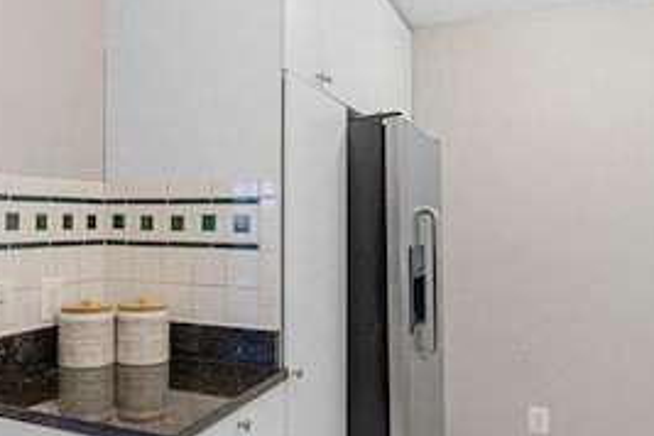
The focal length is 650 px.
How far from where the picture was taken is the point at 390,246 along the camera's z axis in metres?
2.16

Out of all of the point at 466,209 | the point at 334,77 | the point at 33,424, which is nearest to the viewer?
the point at 33,424

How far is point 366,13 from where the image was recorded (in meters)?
2.59

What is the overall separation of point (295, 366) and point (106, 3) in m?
1.24

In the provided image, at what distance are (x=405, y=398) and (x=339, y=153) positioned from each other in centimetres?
83

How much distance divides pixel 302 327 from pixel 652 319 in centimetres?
198

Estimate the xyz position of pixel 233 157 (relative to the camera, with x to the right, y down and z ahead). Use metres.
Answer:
(-0.27, -0.17, 1.77)

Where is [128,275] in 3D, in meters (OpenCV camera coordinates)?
(-0.62, 0.18, 1.92)

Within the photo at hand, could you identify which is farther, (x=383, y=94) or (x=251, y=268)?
(x=383, y=94)

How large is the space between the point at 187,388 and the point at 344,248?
33.7 inches

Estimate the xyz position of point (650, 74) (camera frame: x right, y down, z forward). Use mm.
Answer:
(1385, -634, 3153)

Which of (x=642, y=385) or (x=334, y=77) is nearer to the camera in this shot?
(x=334, y=77)

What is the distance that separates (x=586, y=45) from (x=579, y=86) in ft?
0.63

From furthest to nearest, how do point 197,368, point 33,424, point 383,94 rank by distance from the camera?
point 383,94 > point 197,368 > point 33,424

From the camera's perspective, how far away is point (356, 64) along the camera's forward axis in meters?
2.43

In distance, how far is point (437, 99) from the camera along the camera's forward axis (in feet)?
11.3

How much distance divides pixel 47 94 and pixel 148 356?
771mm

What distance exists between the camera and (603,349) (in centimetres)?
321

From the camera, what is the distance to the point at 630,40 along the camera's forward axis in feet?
10.4

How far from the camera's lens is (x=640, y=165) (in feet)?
10.4

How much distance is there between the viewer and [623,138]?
3180 mm

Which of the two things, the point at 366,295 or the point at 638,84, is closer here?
the point at 366,295

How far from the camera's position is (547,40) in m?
3.28
